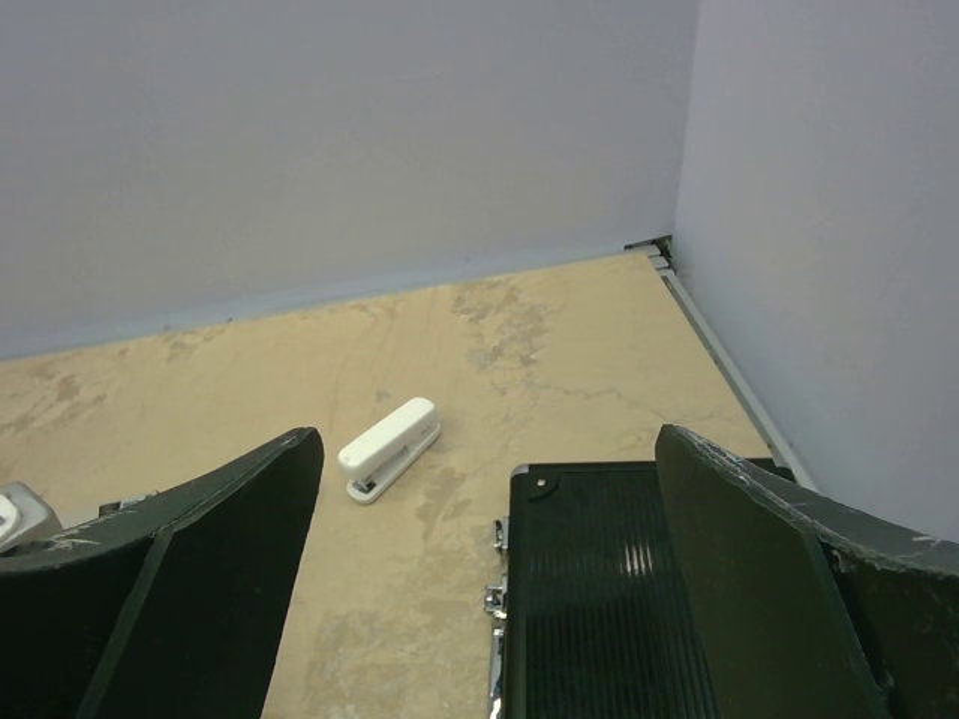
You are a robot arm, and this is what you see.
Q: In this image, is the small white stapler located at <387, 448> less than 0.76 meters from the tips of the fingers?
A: Yes.
